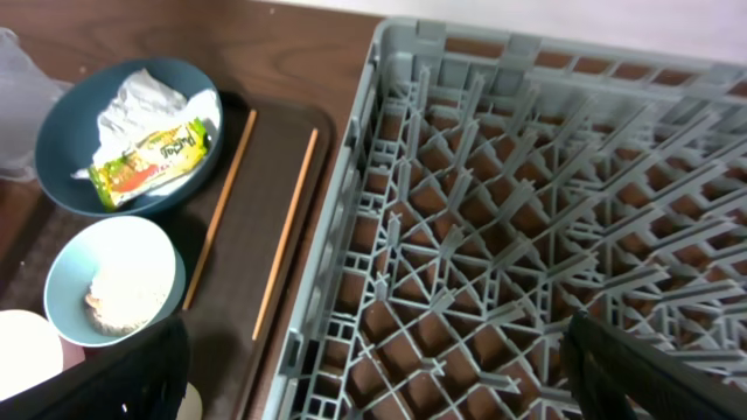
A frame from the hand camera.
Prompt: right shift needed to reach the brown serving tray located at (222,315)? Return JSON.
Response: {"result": false}

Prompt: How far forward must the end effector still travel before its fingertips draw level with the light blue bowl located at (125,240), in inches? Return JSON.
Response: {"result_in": 10.1}

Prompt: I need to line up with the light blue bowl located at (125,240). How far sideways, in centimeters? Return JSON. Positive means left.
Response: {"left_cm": 24.7}

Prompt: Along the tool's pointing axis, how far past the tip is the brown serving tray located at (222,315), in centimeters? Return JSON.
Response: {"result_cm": 22.4}

